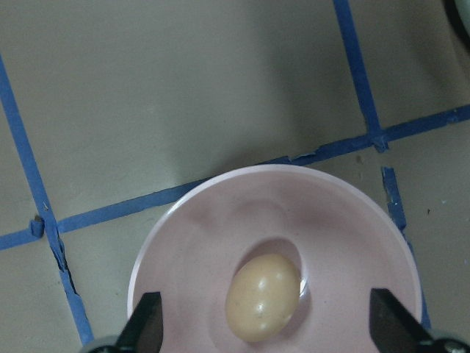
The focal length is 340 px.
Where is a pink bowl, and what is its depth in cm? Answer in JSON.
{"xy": [301, 213], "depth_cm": 22.0}
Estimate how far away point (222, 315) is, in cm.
22.9
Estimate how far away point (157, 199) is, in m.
0.24
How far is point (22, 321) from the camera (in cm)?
24.4
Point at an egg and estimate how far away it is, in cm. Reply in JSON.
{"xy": [261, 301], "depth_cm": 20.3}
